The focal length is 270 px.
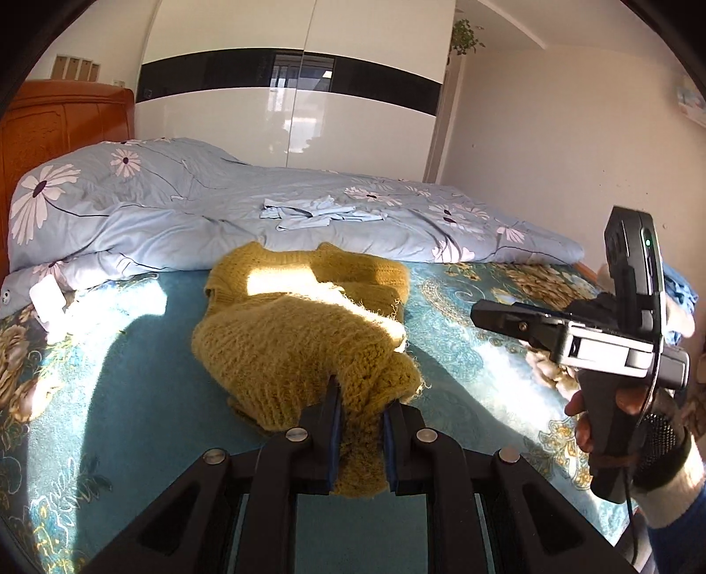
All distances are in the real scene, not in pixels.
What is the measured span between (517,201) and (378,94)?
1.689 meters

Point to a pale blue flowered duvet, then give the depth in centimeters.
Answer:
[155,212], 39.0 centimeters

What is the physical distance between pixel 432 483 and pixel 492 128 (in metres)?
3.312

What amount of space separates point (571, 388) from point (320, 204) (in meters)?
0.635

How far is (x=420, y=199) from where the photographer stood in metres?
1.053

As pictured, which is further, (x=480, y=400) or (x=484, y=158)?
(x=484, y=158)

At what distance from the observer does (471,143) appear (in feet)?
8.467

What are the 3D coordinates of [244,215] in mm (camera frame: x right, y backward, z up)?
(-279, -598, 237)

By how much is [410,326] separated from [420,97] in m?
1.914

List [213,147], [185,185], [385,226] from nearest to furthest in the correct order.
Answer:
1. [385,226]
2. [185,185]
3. [213,147]

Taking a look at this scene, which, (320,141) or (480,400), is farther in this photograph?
(320,141)

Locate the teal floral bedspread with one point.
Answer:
(133, 398)

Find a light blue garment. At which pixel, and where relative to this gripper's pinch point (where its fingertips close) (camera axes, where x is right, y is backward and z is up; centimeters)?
(318,214), offset (-8.7, -44.2, 24.9)

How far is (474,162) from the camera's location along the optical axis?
2622mm

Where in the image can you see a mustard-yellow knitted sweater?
(300, 327)

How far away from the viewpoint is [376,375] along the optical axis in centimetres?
10.7

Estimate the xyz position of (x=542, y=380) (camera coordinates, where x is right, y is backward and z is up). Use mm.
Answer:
(274, -326, -102)

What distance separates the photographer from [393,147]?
1657 mm

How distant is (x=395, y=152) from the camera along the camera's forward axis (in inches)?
66.17

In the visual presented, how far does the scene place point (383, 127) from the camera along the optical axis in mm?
1547

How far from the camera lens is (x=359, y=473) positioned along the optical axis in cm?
10.2
